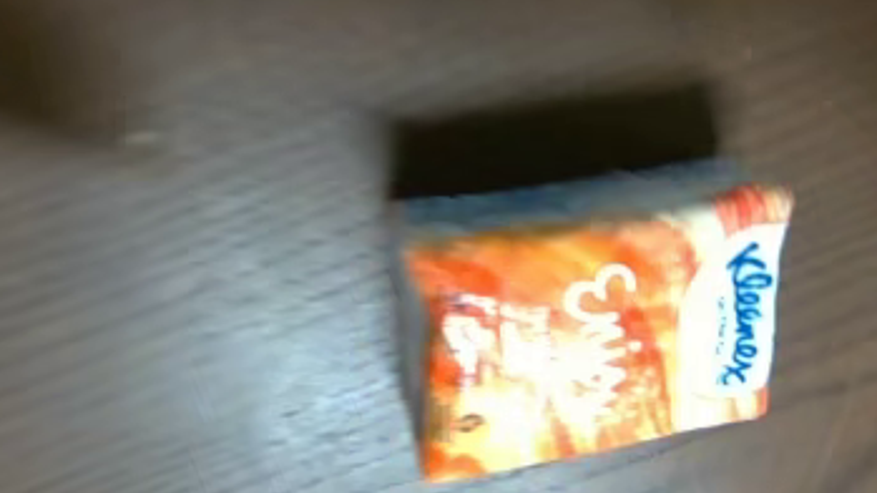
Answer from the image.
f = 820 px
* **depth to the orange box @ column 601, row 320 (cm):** 15
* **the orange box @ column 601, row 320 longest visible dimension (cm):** 7
